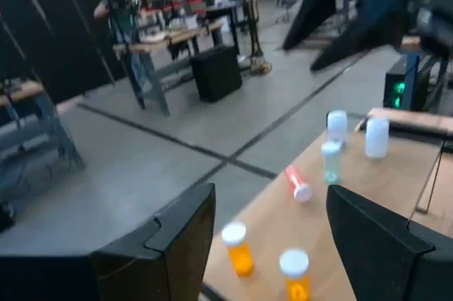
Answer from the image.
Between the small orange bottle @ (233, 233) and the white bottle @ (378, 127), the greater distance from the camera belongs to the white bottle.
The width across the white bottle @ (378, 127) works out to 3.3cm.
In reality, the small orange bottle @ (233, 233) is 2.1cm wide.
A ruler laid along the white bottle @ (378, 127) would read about 6.6cm.
